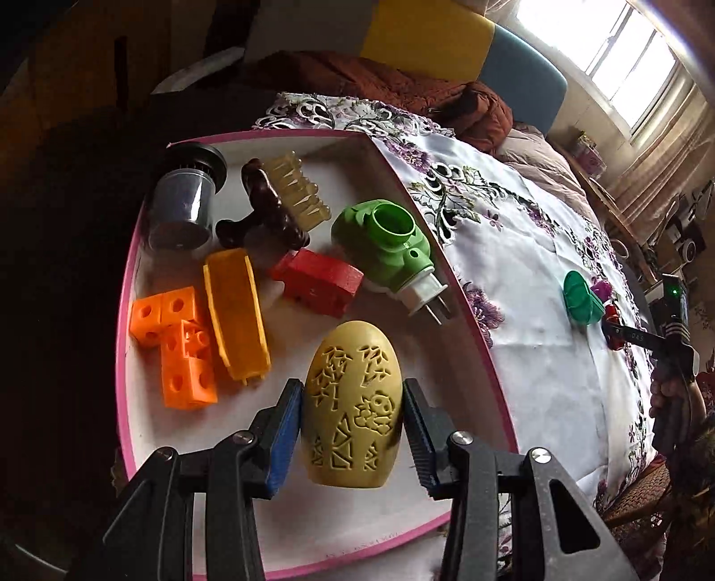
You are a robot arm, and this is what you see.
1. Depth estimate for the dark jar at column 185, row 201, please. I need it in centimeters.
Its depth is about 12.9 cm.
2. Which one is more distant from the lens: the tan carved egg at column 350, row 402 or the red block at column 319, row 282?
My answer is the red block.
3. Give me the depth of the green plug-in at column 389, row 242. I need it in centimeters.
I'd say 14.8 cm.
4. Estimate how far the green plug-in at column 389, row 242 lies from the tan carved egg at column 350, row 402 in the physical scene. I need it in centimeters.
Roughly 9.1 cm.
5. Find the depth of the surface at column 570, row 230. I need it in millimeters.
That's 370 mm.
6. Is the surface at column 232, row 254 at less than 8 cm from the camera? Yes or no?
No
